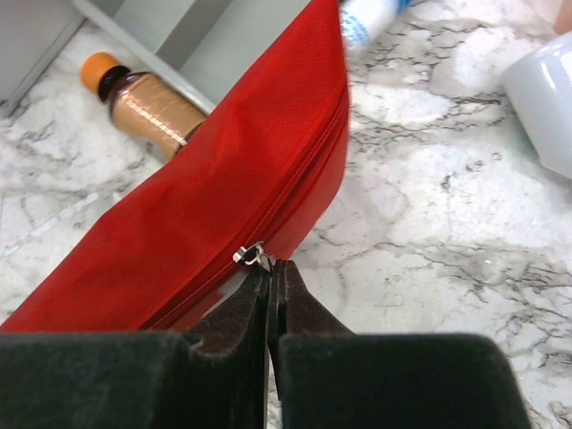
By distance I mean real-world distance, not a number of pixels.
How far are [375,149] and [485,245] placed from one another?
0.314 feet

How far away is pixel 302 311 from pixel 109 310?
61mm

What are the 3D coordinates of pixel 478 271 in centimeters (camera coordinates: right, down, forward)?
(12.7, 3.8, 24.3)

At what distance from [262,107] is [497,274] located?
208mm

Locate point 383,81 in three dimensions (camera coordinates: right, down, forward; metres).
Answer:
(0.066, -0.089, 0.252)

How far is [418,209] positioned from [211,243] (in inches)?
6.93

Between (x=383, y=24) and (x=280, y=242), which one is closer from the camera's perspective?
(x=280, y=242)

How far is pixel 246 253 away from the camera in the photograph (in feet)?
0.383

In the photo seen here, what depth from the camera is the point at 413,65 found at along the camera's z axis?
25.0 cm

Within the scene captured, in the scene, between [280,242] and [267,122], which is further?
[280,242]

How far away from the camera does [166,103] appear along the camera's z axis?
0.230 meters

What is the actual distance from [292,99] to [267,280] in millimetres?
56

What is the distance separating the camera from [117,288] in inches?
4.45

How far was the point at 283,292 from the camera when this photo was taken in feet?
0.346

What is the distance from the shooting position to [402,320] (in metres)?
0.250

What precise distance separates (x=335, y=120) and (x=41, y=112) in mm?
261

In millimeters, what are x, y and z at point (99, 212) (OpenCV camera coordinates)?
(-137, -1, 278)

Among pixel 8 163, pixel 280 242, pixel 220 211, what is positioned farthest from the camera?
pixel 8 163

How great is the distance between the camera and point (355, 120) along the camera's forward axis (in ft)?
0.833

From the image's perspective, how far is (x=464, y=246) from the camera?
0.245 metres

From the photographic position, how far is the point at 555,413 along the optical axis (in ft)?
0.777

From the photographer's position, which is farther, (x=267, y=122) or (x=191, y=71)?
(x=191, y=71)

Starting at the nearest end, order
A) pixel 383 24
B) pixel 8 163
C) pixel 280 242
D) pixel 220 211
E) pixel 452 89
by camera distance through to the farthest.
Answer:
pixel 220 211
pixel 280 242
pixel 383 24
pixel 452 89
pixel 8 163
